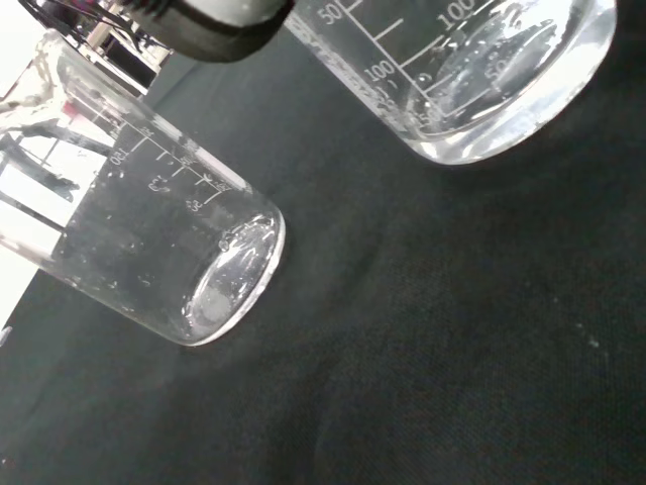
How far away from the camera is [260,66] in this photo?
0.385 metres

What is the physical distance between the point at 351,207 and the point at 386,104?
4.8 cm

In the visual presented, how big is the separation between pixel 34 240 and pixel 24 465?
0.150 meters

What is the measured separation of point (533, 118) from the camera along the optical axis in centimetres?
14.5

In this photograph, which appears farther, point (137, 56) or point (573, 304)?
point (137, 56)

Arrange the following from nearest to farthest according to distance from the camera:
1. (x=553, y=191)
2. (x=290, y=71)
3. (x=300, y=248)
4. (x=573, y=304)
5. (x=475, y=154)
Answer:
(x=573, y=304) < (x=553, y=191) < (x=475, y=154) < (x=300, y=248) < (x=290, y=71)

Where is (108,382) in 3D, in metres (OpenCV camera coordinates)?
(-0.092, 0.059, 0.263)

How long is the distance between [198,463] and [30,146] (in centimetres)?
9.9

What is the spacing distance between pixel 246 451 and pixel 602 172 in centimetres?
10.8

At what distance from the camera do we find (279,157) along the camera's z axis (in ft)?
0.883

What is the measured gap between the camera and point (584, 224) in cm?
12.2

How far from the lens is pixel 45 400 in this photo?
0.312 m

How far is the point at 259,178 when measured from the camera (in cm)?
27.1

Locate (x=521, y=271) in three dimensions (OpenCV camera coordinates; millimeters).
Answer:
(40, 6, 126)

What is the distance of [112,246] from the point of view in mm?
188

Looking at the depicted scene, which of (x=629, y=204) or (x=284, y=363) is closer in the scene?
(x=629, y=204)

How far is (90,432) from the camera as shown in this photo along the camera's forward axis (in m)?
0.244
